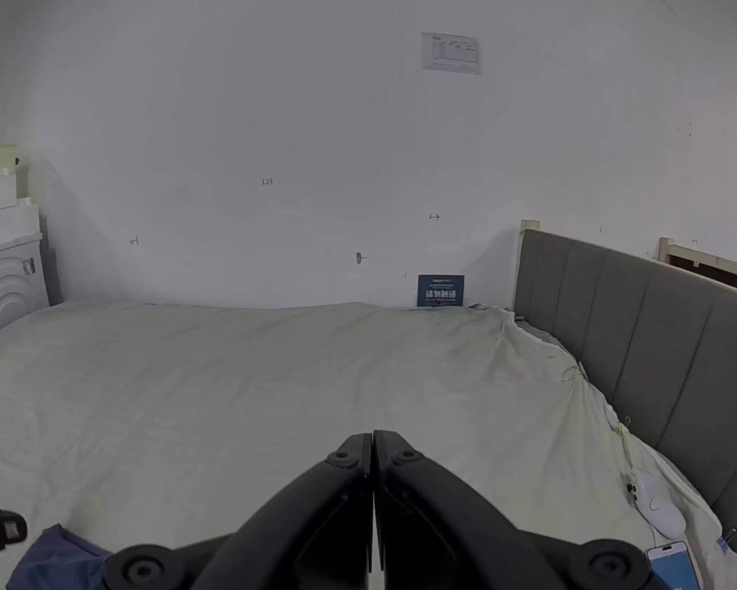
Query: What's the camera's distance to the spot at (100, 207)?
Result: 44.9 in
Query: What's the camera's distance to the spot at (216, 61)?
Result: 38.7 in
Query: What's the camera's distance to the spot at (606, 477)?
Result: 14.4 in
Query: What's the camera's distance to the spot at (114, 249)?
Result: 47.0 in
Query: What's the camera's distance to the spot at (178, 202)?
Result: 45.0 in
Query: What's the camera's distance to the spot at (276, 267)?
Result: 47.8 in
